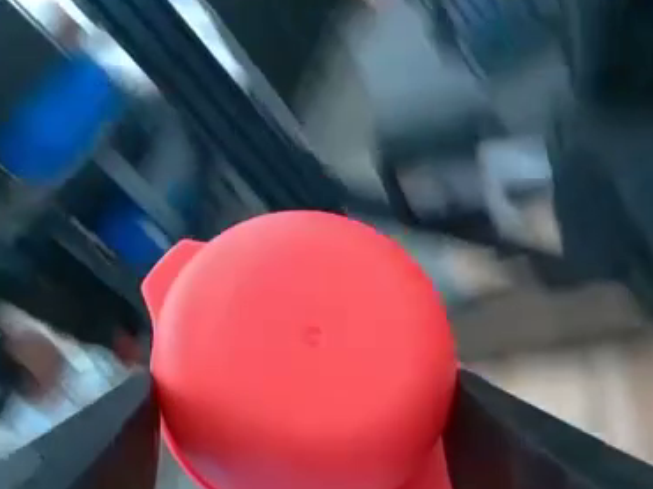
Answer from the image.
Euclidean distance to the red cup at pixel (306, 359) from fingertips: 0.02 m
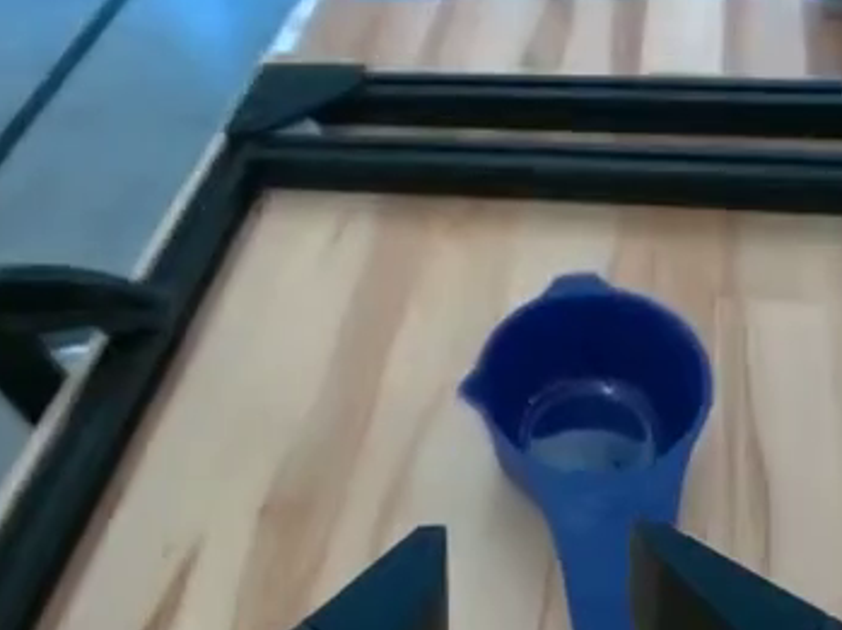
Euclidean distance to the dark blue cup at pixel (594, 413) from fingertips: 0.18 m
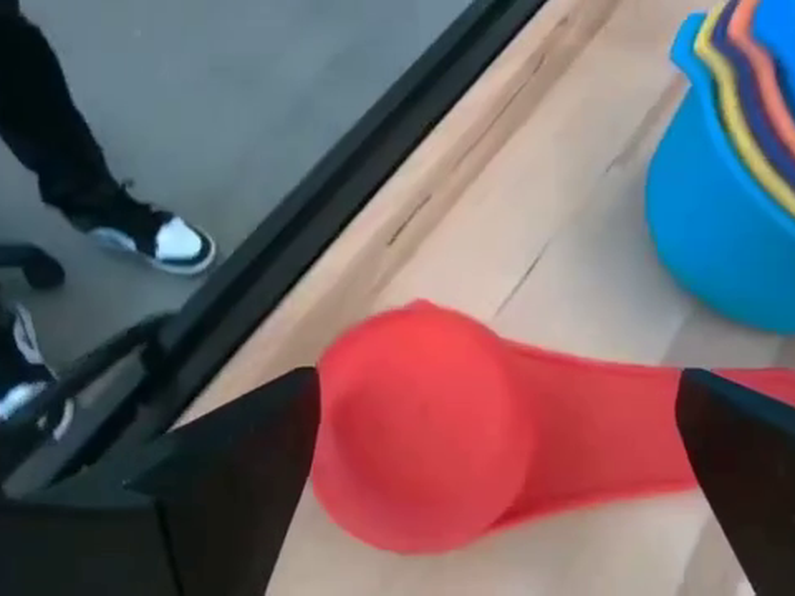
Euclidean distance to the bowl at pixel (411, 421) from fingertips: 0.02 m
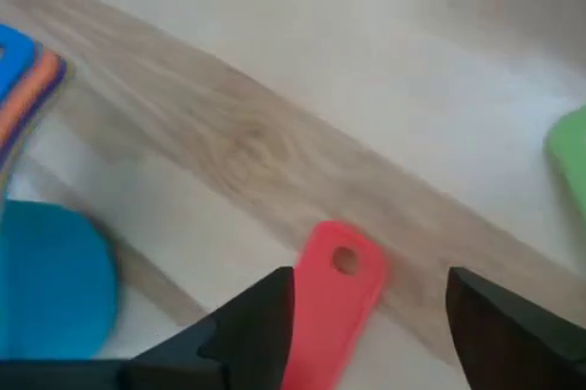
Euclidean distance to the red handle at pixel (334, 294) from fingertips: 0.03 m
